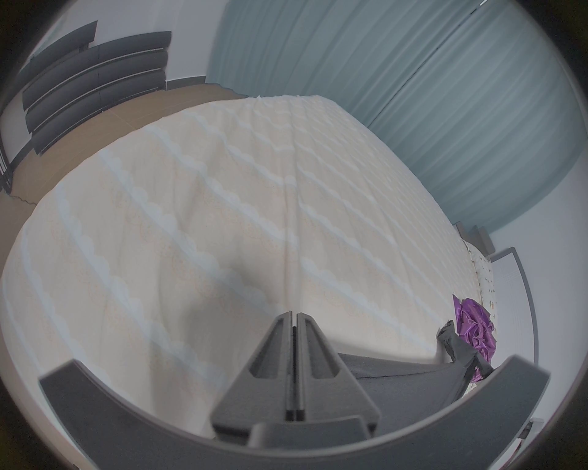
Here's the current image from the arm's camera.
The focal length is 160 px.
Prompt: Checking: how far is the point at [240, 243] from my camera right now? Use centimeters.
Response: Looks like 16.1 centimeters.

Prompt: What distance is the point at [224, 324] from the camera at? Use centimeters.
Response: The camera is 12.0 centimeters from the point at [224, 324].

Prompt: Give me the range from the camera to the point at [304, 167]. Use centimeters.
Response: It's 27.4 centimeters away.

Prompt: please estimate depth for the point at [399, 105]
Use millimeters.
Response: 798 millimeters or so.

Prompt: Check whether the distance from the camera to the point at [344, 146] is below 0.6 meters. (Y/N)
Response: Y.

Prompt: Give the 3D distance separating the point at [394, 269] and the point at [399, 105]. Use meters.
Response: ~1.270 meters

